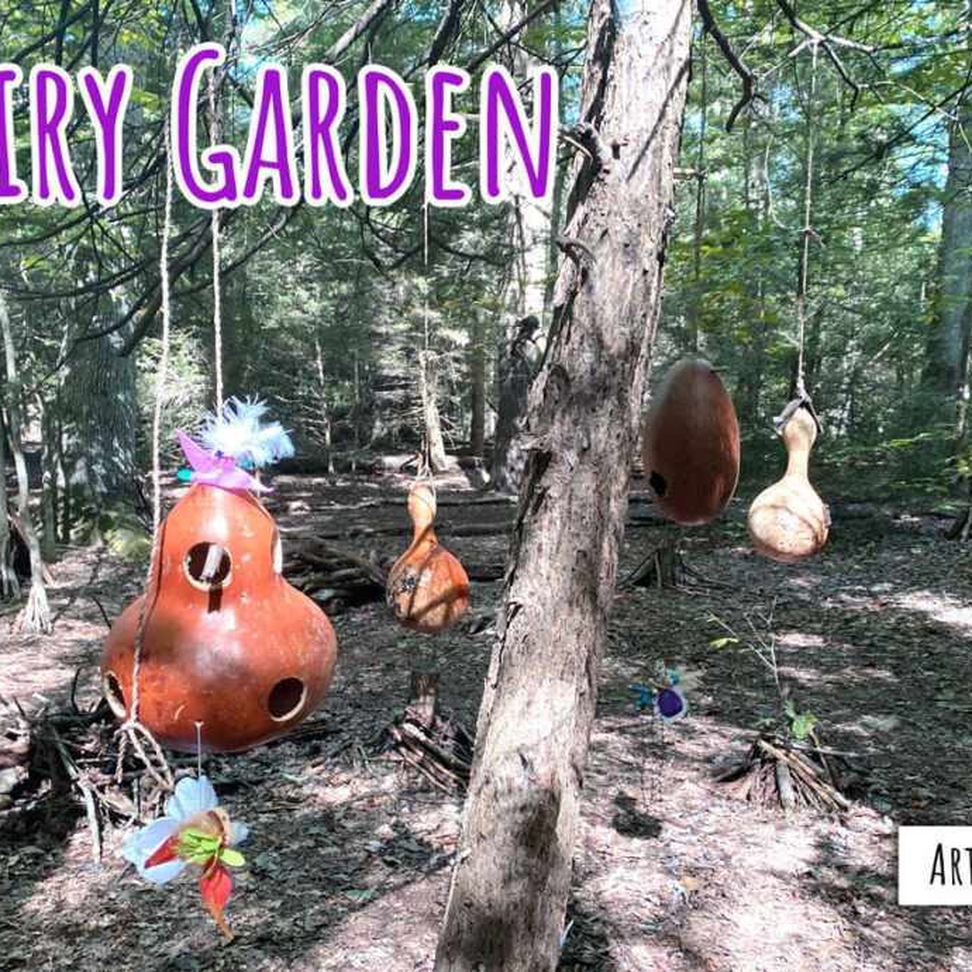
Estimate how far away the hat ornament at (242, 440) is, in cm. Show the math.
Edges: (180, 445), (294, 446)
Physical size ≈ 24.9 cm
Apparent size = √((294 - 180)² + (446 - 445)²) = 114 px
Focal length ≈ 800 px
Distance from the camera = focal length × physical size / apparent size = 800 × 24.9 / 114 = 174.7 cm
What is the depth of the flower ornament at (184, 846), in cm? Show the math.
Edges: (126, 842), (233, 936)
Physical size ≈ 25.4 cm
Apparent size = √((233 - 126)² + (936 - 842)²) = 142 px
Distance from the camera = focal length × physical size / apparent size = 800 × 25.4 / 142 = 143.1 cm
